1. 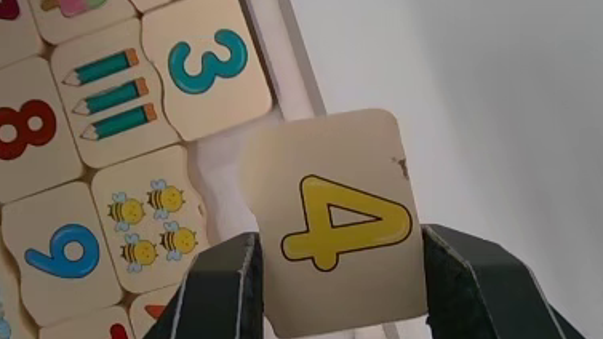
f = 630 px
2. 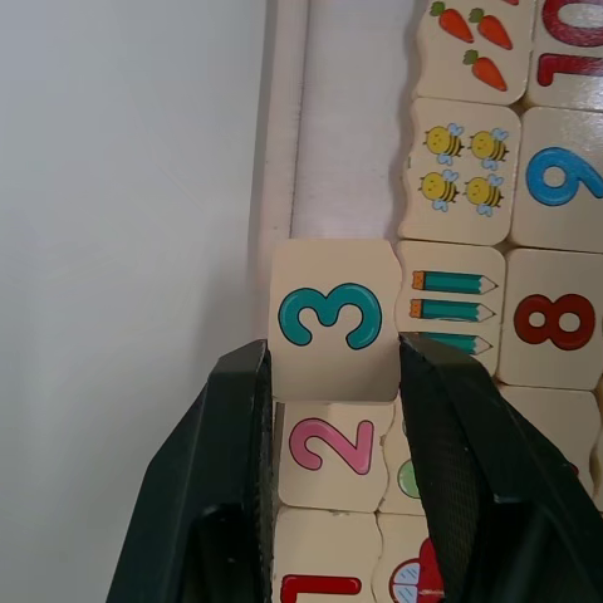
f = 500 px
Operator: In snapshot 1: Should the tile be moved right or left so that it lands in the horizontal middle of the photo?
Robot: right
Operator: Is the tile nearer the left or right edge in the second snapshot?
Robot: right
